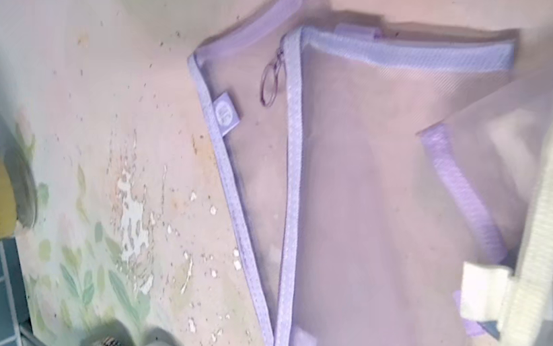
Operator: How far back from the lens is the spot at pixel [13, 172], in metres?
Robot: 0.600 metres.
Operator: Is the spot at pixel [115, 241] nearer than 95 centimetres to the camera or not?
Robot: Yes.
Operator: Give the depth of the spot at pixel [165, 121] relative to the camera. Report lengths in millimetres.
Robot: 352 millimetres.
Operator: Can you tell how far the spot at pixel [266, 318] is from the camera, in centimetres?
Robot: 30.6 centimetres.
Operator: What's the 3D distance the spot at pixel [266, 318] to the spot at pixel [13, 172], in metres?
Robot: 0.455 metres.
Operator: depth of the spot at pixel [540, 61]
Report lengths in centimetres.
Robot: 17.5 centimetres.
